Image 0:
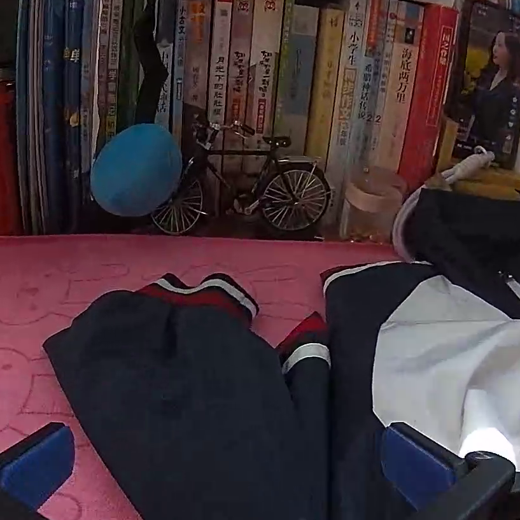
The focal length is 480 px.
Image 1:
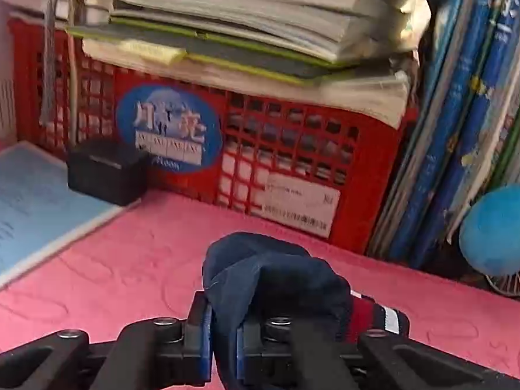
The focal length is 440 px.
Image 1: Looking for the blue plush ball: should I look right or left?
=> right
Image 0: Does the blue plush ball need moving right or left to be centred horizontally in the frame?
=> right
